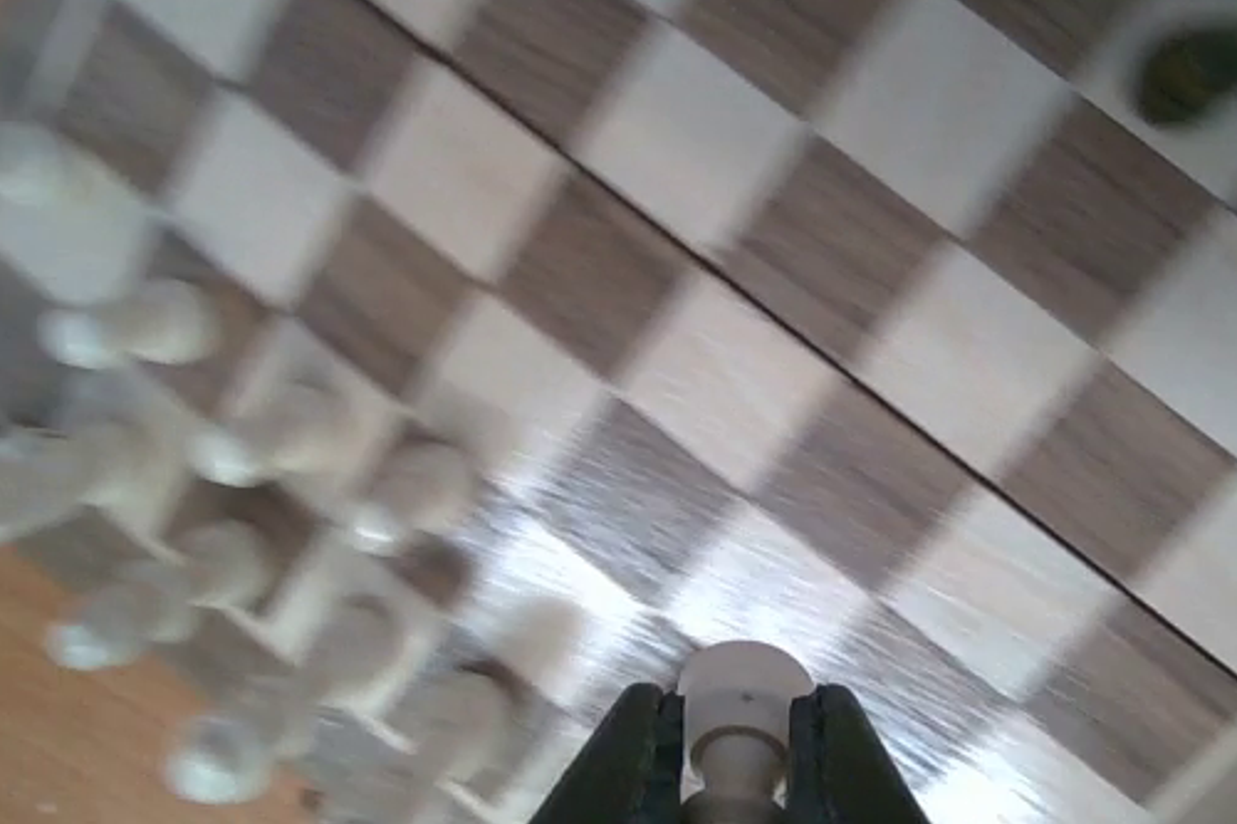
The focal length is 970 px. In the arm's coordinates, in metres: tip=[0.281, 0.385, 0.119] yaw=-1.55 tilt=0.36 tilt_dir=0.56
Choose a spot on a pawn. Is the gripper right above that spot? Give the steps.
Pawn: pixel (293, 434)
Spot straight below the gripper: (743, 724)
Offset right in the image ≈ -0.097 m
Offset up in the image ≈ 0.011 m
Image right, in the arm's axes = (cos(yaw), sin(yaw)) = (cos(-1.55), sin(-1.55)) = (0.021, -1.000)
Image up, in the arm's axes = (-sin(yaw), cos(yaw)) = (1.000, 0.021)
Move = offset right · image right + offset up · image up = -0.097 · (0.021, -1.000) + 0.011 · (1.000, 0.021) = (0.009, 0.097) m
Goal = tip + move = (0.281, 0.385) + (0.009, 0.097) = (0.290, 0.482) m
Length of the move = √(0.009² + 0.097²) = 0.097 m
Lined up (within 0.02 m)? 0.097 ≥ 0.02, so no
